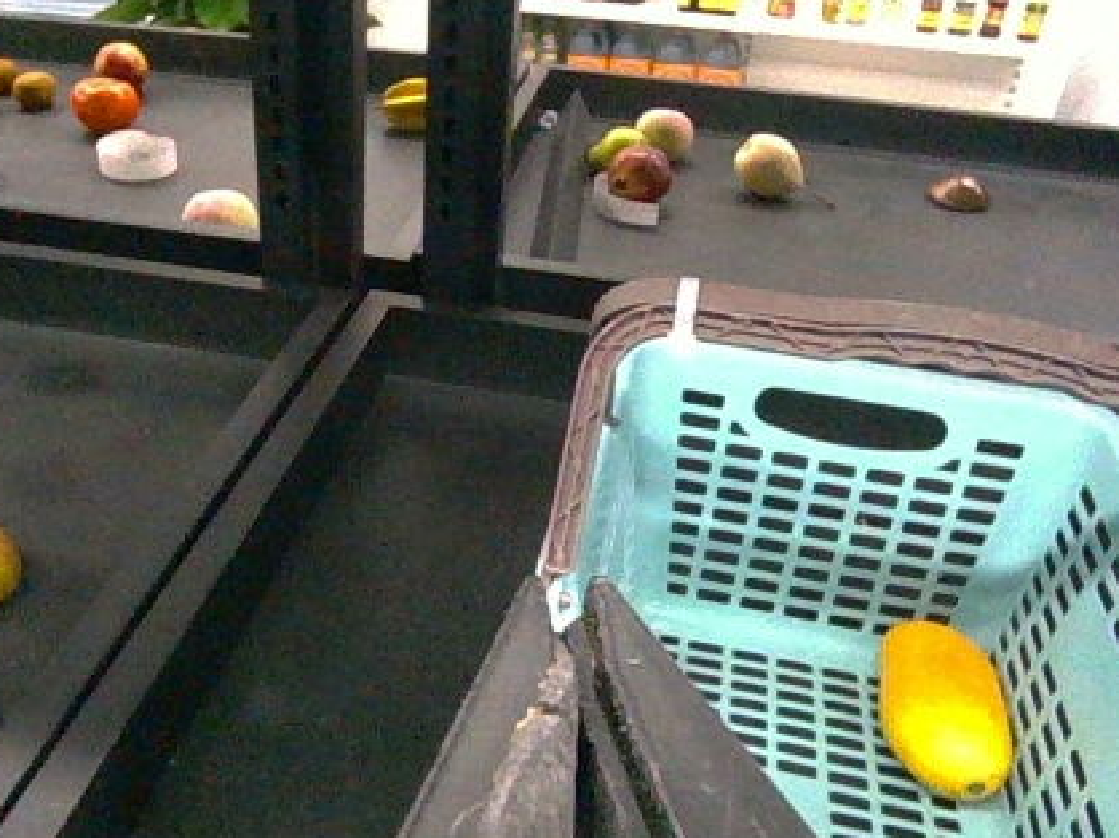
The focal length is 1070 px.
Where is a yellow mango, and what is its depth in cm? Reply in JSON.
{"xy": [940, 694], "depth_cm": 57.7}
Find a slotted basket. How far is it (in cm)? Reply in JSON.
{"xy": [791, 488], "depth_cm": 63.9}
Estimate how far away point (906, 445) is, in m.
0.616
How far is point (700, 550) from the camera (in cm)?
67.1
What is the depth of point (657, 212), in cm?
128.2
